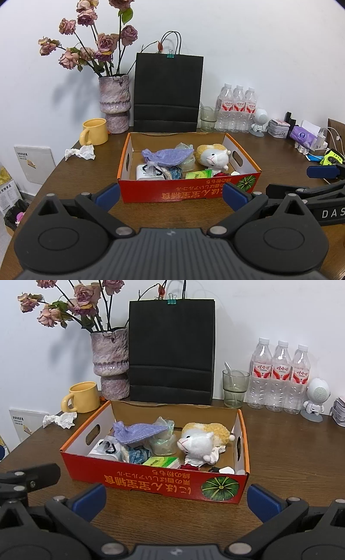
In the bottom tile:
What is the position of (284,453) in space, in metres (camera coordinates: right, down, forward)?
(0.264, 0.075, 0.457)

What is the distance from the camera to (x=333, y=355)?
1.797 feet

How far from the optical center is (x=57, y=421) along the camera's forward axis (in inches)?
22.92

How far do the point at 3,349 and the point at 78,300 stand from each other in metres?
0.841

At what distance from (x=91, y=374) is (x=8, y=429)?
96.6cm

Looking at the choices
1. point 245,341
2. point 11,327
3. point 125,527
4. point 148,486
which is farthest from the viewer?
point 11,327

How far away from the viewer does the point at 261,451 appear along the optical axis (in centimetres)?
46.7

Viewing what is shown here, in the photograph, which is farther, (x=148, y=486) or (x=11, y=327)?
(x=11, y=327)

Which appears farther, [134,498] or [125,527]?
[134,498]

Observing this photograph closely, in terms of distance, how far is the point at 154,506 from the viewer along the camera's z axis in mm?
341

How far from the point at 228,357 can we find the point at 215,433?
339 millimetres

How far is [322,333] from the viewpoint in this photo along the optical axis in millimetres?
530

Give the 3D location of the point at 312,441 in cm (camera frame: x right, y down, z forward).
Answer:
(37.7, 5.4, 49.4)

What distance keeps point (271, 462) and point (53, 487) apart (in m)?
0.461

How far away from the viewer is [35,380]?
948 millimetres

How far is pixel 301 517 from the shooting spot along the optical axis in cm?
7.0

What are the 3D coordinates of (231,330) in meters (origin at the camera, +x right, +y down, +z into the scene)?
(0.182, -0.286, 0.626)

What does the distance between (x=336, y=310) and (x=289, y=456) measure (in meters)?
0.504

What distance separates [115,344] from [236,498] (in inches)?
21.92

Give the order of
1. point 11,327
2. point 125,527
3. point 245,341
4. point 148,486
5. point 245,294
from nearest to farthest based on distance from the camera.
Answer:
point 125,527
point 148,486
point 245,294
point 245,341
point 11,327

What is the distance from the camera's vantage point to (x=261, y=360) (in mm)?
595

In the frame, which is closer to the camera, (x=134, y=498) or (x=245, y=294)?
(x=134, y=498)

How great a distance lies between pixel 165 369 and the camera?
62.7 cm
